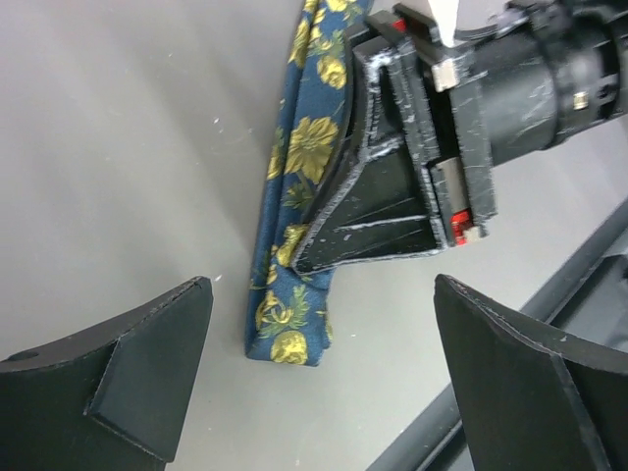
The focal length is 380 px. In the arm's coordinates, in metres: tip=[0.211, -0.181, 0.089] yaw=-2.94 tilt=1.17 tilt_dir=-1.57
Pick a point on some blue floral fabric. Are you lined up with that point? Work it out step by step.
Blue floral fabric: pixel (288, 329)
Spot straight below the gripper: (273, 298)
Error right in the image ≈ 0.008 m
Error up in the image ≈ -0.016 m
Image right, in the arm's axes = (cos(yaw), sin(yaw)) = (cos(-2.94), sin(-2.94)) = (-0.980, -0.200)
Image up, in the arm's axes = (-sin(yaw), cos(yaw)) = (0.200, -0.980)
Move = error right × image right + error up × image up = 0.008 × (-0.980, -0.200) + (-0.016) × (0.200, -0.980) = (-0.011, 0.014) m
Goal = tip + move = (0.211, -0.181) + (-0.011, 0.014) = (0.200, -0.167) m
Distance to move = √((-0.011)² + 0.014²) = 0.018 m
Lined up (within 0.02 m)? 0.018 < 0.02, so yes
